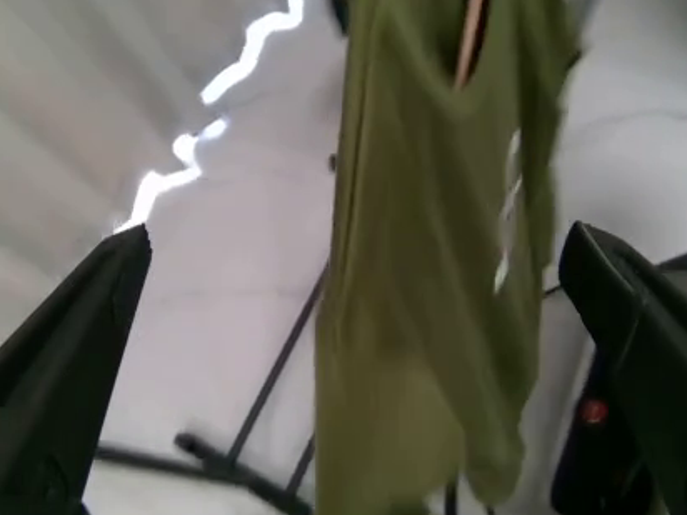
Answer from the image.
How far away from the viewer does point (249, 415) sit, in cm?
Roughly 109.9 centimeters from the viewpoint.
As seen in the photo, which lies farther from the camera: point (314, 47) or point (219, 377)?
Point (314, 47).
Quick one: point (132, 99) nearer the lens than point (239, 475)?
no
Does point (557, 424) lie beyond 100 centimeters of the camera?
no
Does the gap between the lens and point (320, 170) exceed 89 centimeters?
yes
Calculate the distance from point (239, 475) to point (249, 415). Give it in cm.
About 11.7 centimeters, straight-line.
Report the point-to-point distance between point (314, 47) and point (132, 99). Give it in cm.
Roughly 54.2 centimeters.
